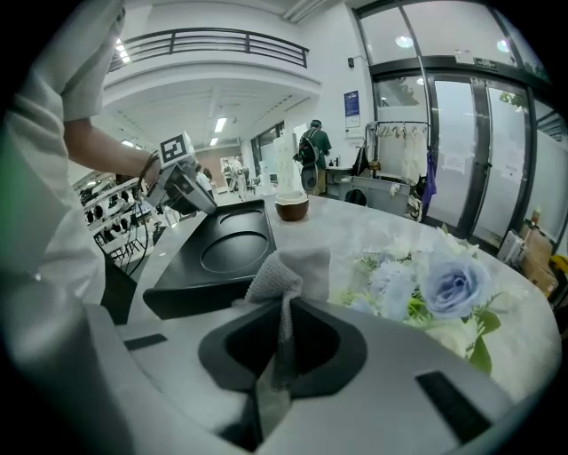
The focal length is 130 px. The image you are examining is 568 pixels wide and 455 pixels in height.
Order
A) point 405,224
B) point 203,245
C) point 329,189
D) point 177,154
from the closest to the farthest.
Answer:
point 203,245
point 177,154
point 405,224
point 329,189

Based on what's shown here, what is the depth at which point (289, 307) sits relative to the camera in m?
0.092

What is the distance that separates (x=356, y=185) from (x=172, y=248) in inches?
88.10

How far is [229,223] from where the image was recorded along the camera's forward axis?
0.736ft

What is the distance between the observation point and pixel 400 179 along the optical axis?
172.8cm

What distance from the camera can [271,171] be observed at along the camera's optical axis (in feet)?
15.627

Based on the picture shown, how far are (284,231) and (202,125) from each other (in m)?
4.900

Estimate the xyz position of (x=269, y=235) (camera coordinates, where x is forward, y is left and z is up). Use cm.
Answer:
(17.5, 2.3, -0.6)

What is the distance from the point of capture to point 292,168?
9.951ft

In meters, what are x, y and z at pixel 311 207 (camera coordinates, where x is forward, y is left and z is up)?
(0.473, -0.087, 0.085)

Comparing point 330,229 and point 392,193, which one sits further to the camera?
point 392,193

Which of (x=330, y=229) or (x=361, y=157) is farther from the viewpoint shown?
(x=361, y=157)

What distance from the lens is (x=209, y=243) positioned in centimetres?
17.0

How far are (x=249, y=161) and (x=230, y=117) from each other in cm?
215.5

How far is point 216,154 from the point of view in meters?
4.297

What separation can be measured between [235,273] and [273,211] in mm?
357

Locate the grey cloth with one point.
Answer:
[292,272]

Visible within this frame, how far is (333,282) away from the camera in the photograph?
183mm
